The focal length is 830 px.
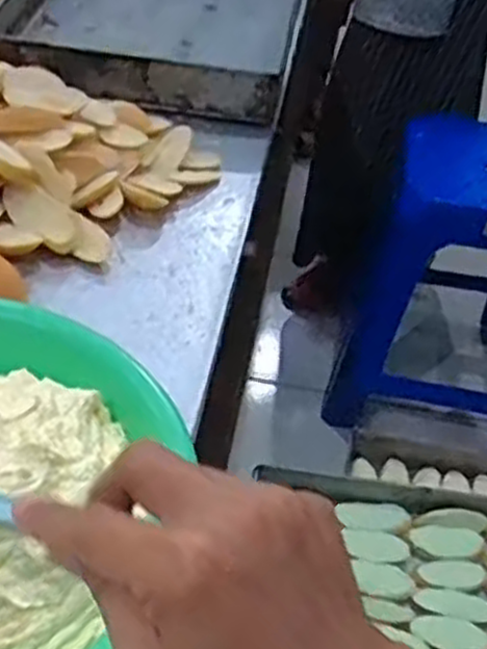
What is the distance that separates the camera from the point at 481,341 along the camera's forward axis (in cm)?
168.0

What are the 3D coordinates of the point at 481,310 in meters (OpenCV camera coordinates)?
(0.486, -0.027, 1.714)

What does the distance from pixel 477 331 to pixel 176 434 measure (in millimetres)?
1327

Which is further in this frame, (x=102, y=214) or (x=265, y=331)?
(x=265, y=331)

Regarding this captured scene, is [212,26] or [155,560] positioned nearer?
[155,560]

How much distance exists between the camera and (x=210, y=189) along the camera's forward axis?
2.912 ft

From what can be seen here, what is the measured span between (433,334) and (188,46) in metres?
0.85

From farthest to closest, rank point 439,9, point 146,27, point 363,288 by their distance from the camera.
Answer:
1. point 363,288
2. point 439,9
3. point 146,27

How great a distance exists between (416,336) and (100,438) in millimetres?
1361

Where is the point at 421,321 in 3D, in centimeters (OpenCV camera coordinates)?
(37.3, -0.4, 174.8)

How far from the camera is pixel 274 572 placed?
0.757ft

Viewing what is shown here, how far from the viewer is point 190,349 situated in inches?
27.21

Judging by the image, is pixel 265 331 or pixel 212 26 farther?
pixel 265 331

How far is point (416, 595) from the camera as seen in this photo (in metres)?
0.94

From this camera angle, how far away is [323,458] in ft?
4.67

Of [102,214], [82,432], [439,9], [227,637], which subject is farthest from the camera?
[439,9]

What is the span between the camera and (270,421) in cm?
152.2

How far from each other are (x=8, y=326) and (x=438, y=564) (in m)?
0.65

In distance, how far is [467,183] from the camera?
127.7 cm

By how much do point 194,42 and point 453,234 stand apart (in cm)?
49.3

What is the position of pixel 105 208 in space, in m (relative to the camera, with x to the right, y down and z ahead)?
(-0.134, -0.112, 0.811)

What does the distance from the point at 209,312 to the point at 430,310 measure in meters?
1.08

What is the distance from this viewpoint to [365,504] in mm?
1019
